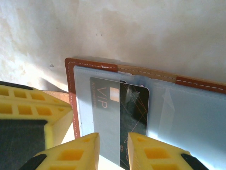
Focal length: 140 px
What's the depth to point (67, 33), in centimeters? Approximately 12.9 cm.
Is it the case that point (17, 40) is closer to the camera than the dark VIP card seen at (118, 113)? no
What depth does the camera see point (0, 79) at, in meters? It's roughly 0.242 m from the lens.
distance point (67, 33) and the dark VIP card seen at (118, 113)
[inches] Around 3.4 in, point to point.
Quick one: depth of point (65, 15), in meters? It's 0.123 m away.
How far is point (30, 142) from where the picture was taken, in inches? Estimated at 3.1 in.
